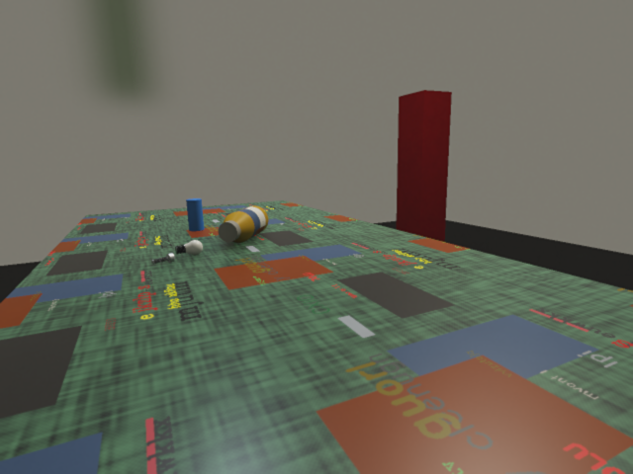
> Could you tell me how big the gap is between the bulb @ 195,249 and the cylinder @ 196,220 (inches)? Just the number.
6.8
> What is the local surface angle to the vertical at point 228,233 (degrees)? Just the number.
0
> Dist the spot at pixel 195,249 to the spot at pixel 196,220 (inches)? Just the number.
7.6
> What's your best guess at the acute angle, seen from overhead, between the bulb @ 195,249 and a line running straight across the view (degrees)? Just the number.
30
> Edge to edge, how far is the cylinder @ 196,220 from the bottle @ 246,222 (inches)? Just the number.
3.5
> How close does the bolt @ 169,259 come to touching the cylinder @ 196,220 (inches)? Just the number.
8.1
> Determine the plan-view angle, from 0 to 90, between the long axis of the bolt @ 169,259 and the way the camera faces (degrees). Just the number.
40
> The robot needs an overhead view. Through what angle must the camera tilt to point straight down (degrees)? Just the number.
78
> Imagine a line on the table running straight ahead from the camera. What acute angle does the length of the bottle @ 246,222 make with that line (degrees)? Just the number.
12
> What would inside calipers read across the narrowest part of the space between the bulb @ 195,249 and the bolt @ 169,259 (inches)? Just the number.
0.5
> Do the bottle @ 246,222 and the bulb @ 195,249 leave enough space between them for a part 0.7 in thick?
yes
